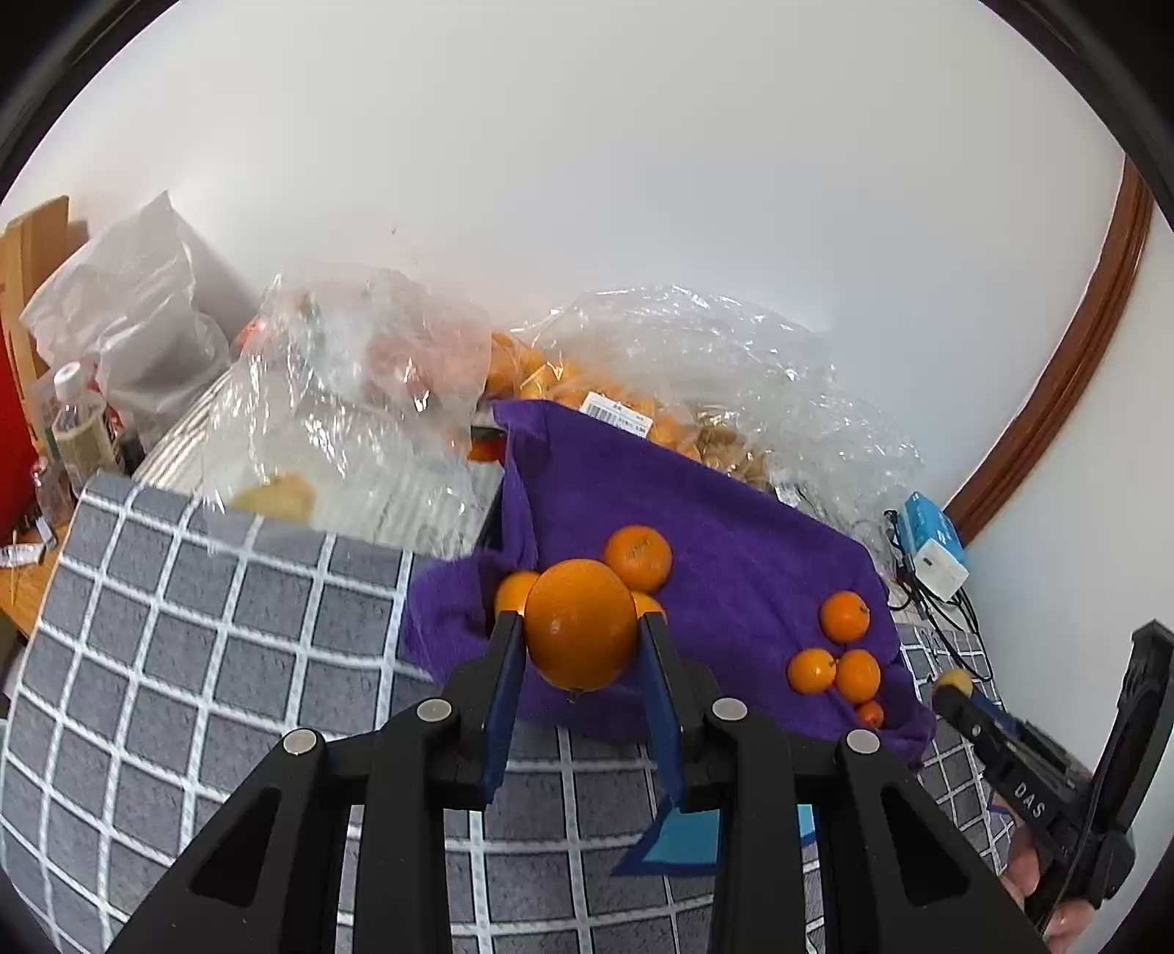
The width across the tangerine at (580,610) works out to 2.9cm.
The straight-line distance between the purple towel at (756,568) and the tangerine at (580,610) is 25.9cm.
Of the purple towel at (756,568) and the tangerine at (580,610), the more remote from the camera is the purple towel.
